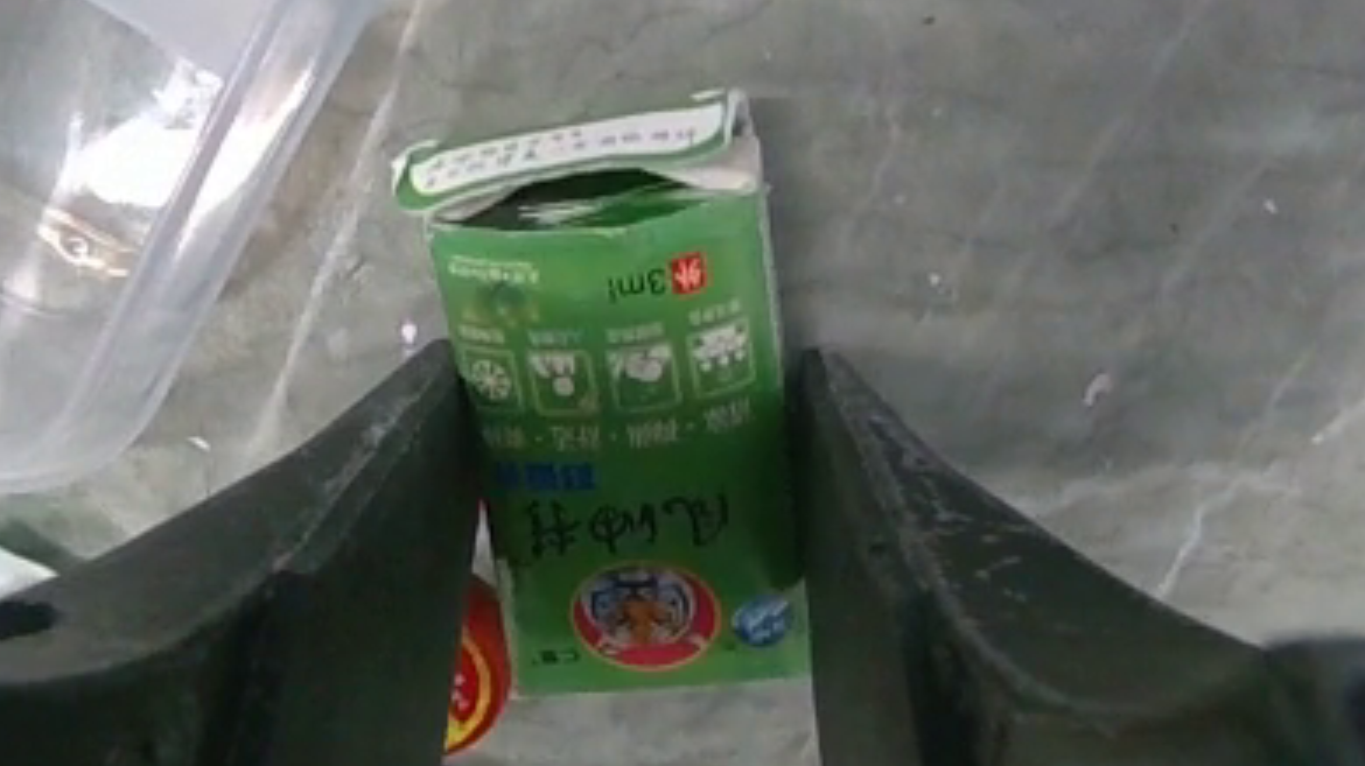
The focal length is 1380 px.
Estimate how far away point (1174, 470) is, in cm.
15.5
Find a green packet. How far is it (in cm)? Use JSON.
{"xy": [596, 246], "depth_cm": 12.6}
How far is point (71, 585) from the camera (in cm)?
8.2
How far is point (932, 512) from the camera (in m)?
0.097
